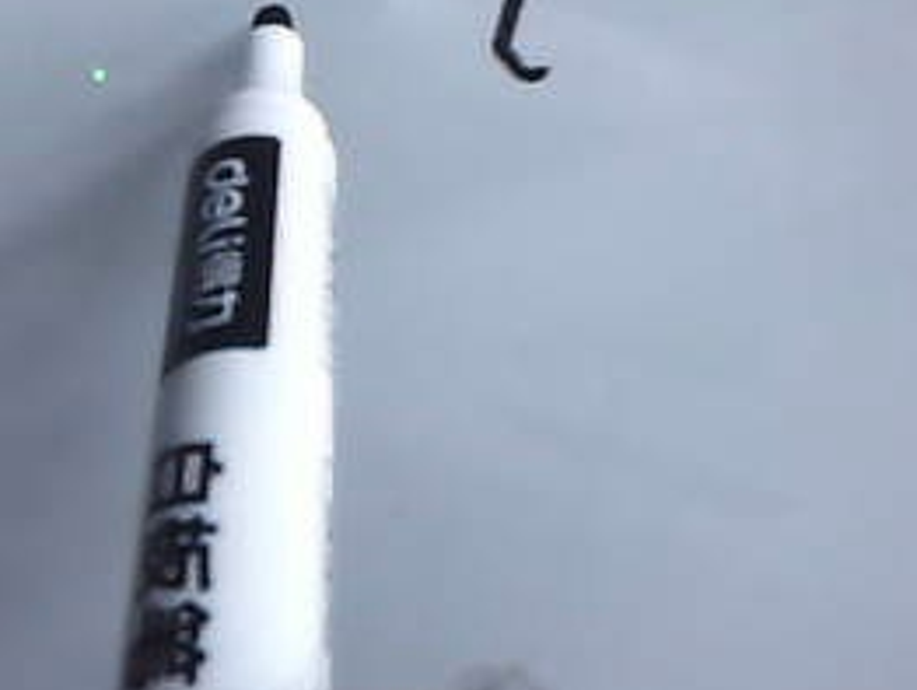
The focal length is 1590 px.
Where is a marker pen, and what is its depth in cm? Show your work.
Position in the image: (229, 583)
Endpoints: (145, 493), (326, 518)
Span in pixels = √((326 - 145)² + (518 - 493)²) = 183 px
Actual span ≈ 1.3 cm
Depth = focal length · actual span / span in pixels = 1590 · 1.3 / 183 = 11.3 cm
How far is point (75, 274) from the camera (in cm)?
19.9
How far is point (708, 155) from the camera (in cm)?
16.7
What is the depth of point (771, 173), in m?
0.165
